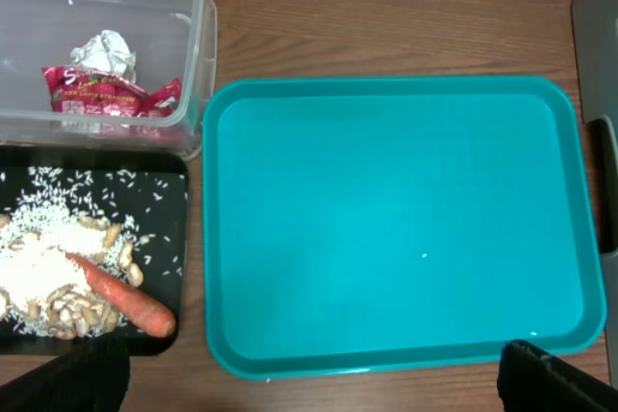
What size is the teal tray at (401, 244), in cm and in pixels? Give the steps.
True span ≈ 41.2 cm
Edges: (205, 233), (589, 206)
Apparent span = √((589 − 205)² + (233 − 206)²) = 385 px
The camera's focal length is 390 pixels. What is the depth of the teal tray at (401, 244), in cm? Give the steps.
Depth = focal length × true span / apparent span = 390 × 41.2 / 385 = 41.7 cm
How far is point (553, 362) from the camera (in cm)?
7.9
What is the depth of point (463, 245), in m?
0.42
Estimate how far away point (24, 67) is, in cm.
40.2
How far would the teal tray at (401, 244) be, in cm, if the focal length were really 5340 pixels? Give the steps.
Depth = focal length × true span / apparent span = 5340 × 41.2 / 385 = 571.4 cm
